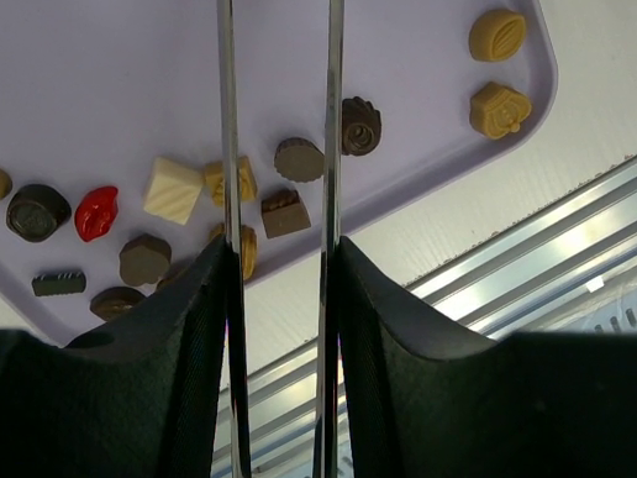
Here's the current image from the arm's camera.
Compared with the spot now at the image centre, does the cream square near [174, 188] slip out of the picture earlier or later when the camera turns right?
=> Earlier
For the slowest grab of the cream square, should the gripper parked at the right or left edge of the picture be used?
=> Right
